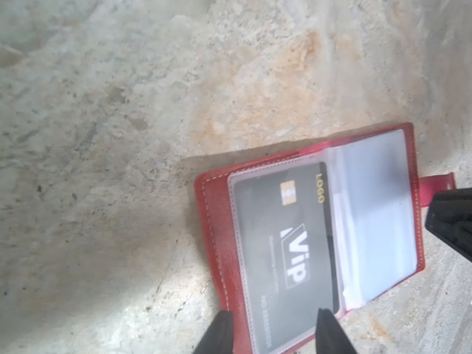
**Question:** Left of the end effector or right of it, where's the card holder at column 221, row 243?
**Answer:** left

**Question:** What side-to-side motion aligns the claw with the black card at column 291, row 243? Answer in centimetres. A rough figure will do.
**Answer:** Around 1 cm to the right.

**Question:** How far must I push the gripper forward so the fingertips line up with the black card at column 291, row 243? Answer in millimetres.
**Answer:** Approx. 56 mm.

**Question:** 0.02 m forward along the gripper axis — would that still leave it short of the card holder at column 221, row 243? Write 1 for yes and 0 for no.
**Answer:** 1

